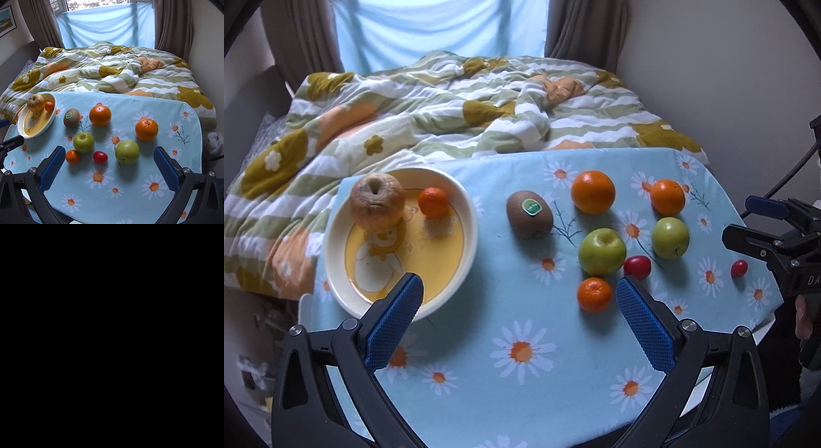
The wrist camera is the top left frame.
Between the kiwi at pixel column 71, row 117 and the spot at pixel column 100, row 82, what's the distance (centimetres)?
34.8 centimetres.
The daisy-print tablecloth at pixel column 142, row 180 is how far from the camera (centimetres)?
19.7 centimetres.
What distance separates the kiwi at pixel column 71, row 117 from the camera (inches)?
11.0 inches.
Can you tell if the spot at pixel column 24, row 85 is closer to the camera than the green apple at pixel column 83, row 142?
No.
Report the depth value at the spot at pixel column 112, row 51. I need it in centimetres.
97.1 centimetres.
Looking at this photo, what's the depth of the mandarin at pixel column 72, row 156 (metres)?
0.217 metres.
